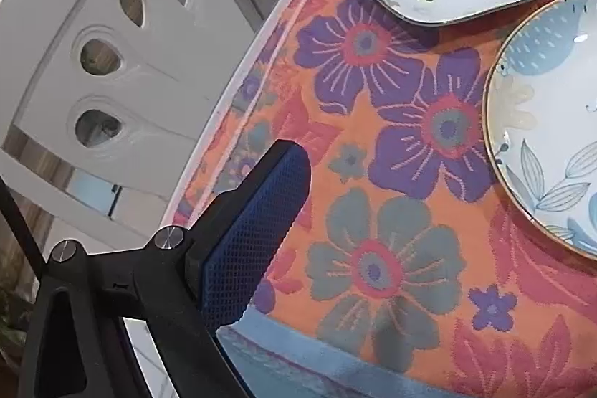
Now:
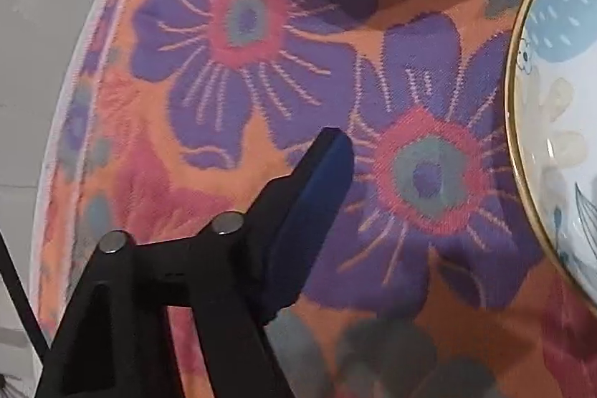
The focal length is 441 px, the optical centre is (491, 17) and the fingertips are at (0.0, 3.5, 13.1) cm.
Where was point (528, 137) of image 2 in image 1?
[496, 106]
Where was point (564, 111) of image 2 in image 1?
[525, 101]
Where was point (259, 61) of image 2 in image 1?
[370, 63]
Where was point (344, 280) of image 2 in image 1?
[392, 174]
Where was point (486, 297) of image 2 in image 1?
[465, 195]
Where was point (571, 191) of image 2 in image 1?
[519, 143]
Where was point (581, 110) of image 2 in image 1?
[537, 103]
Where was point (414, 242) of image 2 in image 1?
[434, 160]
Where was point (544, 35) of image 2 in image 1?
[519, 60]
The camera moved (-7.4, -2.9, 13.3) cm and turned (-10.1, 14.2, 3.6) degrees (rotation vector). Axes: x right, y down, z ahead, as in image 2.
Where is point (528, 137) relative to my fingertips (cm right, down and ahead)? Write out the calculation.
Match in image 1: (496, 106)
Lens distortion: small
With the camera's turn undone = (496, 106) rotated by (10.1, -14.2, -3.6) degrees = (389, 31)
Shift in x = 389 - 528 = -139 px
Pixels from centre = 389 - 491 = -102 px
Depth = (focal length · move right - pixels from centre · move ahead) / shift = (441 · (-7.4) - (-102) · 13.3) / (-139) = (-3263.4 - (-1356.6)) / (-139) = -1906.8 / (-139) = 13.7 cm
Right of the camera = (x - centre x) · depth / focal length = (528 - 491) · 13.7 / 441 = 1.1 cm
Down from the camera = (y - centre y) · depth / focal length = (137 - 17) · 13.7 / 441 = 3.7 cm
Offset = (right, down, depth) - fingertips = (1.1, 3.7, 13.7) - (0.0, 3.5, 13.1) = (1.1, 0.2, 0.6) cm
Between the fingers? maybe
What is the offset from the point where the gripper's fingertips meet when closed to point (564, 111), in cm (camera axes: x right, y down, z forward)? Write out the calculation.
Match in image 1: (525, 101)
Lens distortion: small
With the camera's turn undone = (525, 101) rotated by (10.1, -14.2, -3.6) degrees = (418, 24)
Shift in x = 418 - 564 = -146 px
Pixels from centre = 418 - 491 = -73 px
Depth = (focal length · move right - pixels from centre · move ahead) / shift = (441 · (-7.4) - (-73) · 13.3) / (-146) = (-3263.4 - (-970.9)) / (-146) = -2292.5 / (-146) = 15.7 cm
Right of the camera = (x - centre x) · depth / focal length = (564 - 491) · 15.7 / 441 = 2.6 cm
Down from the camera = (y - centre y) · depth / focal length = (111 - 17) · 15.7 / 441 = 3.3 cm
Offset = (right, down, depth) - fingertips = (2.6, 3.3, 15.7) - (0.0, 3.5, 13.1) = (2.6, -0.2, 2.6) cm
Between the fingers? no
